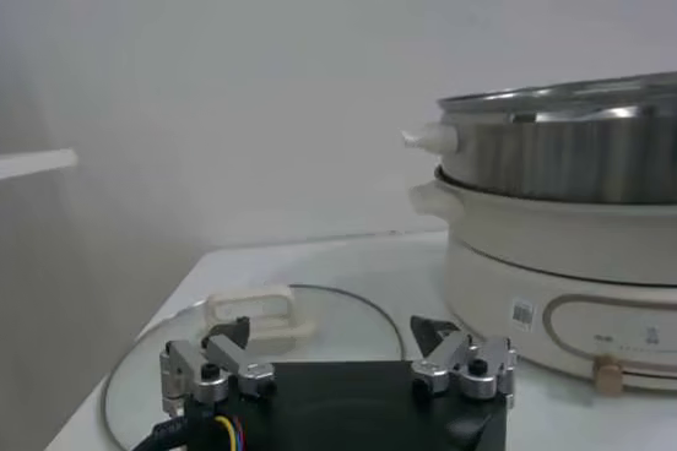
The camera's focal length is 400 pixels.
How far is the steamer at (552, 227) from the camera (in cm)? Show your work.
Real span ~ 21.5 cm
Opposite edges: (552, 86), (552, 368)
Apparent span = 368 - 86 = 282 px
Depth = focal length * real span / apparent span = 400 * 21.5 / 282 = 30.5 cm
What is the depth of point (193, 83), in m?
0.65
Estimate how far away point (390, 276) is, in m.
0.55
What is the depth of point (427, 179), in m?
0.68
